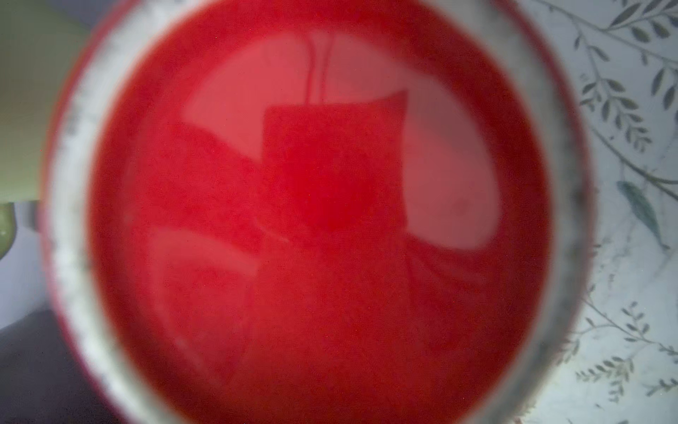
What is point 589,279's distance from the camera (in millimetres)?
123

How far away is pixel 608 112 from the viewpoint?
11.4cm

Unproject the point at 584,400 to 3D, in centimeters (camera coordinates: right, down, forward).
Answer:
(14.2, 9.9, 13.0)

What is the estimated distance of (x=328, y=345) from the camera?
82 mm

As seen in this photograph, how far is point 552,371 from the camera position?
12.9cm

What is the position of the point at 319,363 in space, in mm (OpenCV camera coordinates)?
(-2, 46, 74)

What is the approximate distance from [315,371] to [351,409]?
0.051 ft

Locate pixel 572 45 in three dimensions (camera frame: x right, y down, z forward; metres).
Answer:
(0.115, -0.071, 0.111)

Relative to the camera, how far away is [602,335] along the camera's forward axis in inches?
4.97

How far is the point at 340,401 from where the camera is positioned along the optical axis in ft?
0.197

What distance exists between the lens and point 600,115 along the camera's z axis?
11.4cm

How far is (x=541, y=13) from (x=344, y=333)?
163 mm

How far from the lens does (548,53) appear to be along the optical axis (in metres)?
0.110

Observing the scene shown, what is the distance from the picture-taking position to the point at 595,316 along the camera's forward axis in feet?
0.410
